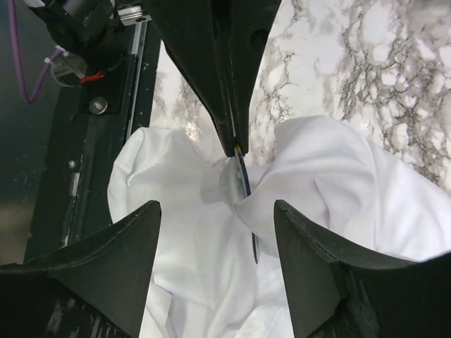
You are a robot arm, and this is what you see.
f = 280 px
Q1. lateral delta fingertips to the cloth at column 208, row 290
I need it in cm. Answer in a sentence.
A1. To be in line with the cloth at column 208, row 290, the fingertips should slide 1.6 centimetres to the left.

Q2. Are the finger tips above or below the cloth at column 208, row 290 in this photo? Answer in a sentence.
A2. The finger tips appear above the cloth at column 208, row 290 in the photo.

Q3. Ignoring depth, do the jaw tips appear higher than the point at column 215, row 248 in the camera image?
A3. Yes.

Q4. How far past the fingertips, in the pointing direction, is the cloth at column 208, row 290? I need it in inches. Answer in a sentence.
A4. The approach-axis offset between the TCP and the cloth at column 208, row 290 is 0.9 inches.

